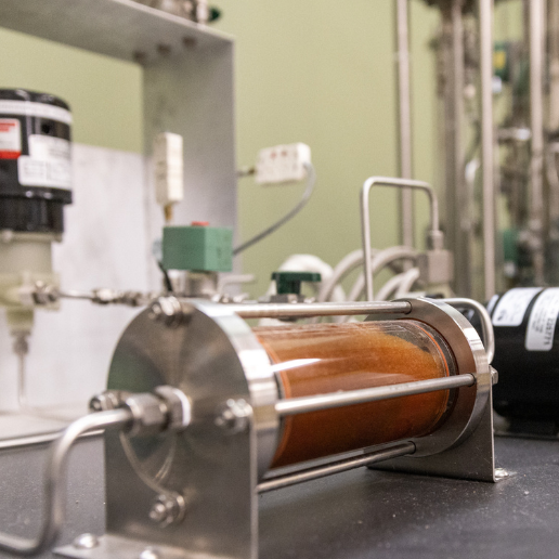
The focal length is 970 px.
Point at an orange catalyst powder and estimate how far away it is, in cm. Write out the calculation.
Location: (352, 372)
Endpoints: (282, 395), (453, 364)
Apparent size = √((453 - 282)² + (395 - 364)²) = 174 px
Physical size ≈ 11.6 cm
Distance from the camera = focal length · physical size / apparent size = 970 · 11.6 / 174 = 64.7 cm
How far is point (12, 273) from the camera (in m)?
1.002
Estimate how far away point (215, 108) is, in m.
1.160
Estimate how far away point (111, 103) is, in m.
1.246
